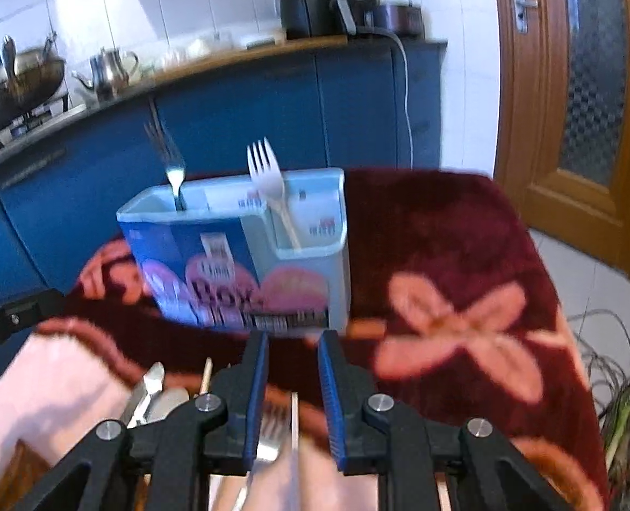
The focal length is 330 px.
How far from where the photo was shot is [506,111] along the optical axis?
3.627ft

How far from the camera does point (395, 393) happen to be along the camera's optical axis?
0.21m

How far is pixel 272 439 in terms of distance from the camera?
18.9 cm

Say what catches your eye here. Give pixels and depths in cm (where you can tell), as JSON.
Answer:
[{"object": "dark wok", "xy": [13, 92]}, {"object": "silver kettle", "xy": [110, 70], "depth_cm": 74.8}, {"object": "fork", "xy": [271, 432], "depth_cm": 19.5}]

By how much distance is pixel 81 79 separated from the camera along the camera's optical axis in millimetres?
728

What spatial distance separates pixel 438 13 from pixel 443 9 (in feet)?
0.10

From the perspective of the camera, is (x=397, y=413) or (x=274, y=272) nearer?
(x=397, y=413)

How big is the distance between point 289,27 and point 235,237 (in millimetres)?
1150

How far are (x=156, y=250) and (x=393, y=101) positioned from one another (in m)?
1.10

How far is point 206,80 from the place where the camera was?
0.63m

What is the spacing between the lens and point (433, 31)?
45.36 inches

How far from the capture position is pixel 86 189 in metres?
0.54

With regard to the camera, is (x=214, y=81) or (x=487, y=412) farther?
(x=214, y=81)

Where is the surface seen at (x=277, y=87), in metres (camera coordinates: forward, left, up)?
(0.761, 0.089, 0.429)

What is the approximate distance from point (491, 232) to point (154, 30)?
3.897 ft

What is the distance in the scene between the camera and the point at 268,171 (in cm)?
26.0

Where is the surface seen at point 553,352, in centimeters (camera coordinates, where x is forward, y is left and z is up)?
(21.2, -20.0, -7.9)

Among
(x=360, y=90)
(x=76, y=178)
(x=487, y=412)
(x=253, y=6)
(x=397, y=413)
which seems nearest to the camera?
(x=397, y=413)
